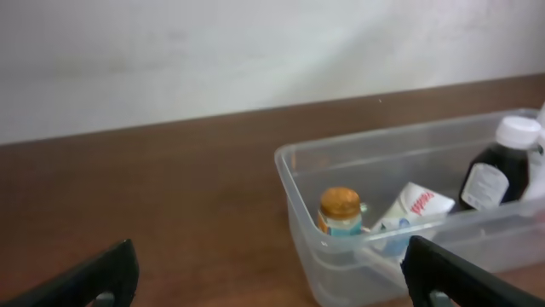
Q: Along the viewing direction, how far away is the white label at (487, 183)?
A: 294mm.
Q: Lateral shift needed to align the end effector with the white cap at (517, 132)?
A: Right 233mm.
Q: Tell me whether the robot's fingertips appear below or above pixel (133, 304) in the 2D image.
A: Above.
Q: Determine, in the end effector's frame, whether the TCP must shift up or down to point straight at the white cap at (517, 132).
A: Down.
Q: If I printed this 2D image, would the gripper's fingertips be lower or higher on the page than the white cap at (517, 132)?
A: Lower.
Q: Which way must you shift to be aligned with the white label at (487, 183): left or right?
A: Right.
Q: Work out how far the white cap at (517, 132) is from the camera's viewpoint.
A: 261mm.
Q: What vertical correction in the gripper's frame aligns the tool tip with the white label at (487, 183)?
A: Down 86mm.
